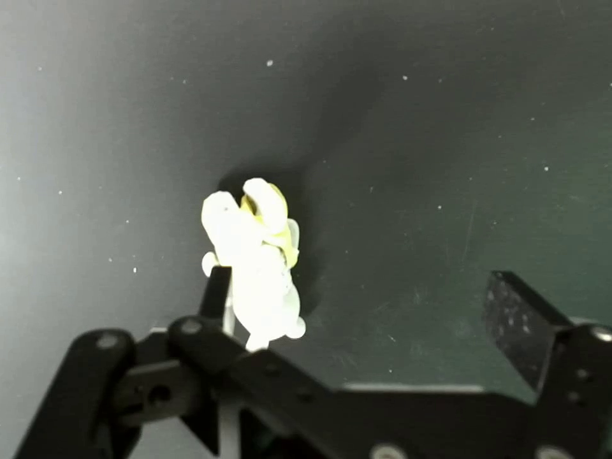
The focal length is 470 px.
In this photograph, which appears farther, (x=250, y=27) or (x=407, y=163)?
(x=407, y=163)

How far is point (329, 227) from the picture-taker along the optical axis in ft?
0.795

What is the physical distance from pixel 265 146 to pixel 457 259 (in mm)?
131

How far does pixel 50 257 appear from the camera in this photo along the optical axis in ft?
0.722

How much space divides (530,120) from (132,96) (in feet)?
0.603

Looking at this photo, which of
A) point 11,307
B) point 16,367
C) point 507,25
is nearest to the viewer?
point 507,25

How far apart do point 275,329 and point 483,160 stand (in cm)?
13.3

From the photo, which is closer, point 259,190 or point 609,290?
point 259,190

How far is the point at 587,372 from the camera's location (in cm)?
9.8

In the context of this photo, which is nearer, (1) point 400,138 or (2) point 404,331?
(1) point 400,138

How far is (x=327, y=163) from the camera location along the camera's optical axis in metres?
0.223

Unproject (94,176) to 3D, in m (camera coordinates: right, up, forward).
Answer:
(-0.095, 0.024, 0.204)

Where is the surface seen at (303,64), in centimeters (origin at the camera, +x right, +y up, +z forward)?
(-0.1, 7.0, 19.8)

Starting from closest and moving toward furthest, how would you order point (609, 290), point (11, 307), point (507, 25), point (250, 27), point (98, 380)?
point (98, 380) < point (250, 27) < point (507, 25) < point (11, 307) < point (609, 290)

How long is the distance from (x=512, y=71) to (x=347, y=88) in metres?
0.076

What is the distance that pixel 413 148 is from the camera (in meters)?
0.228

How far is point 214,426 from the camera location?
104mm

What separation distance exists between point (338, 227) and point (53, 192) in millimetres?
137

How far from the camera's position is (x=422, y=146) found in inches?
8.99

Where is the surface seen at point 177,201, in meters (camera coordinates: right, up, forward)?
(-0.061, 0.013, 0.218)

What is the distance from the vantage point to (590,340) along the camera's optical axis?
118 millimetres

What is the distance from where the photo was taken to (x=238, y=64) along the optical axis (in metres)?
0.192

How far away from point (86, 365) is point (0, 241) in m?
0.152
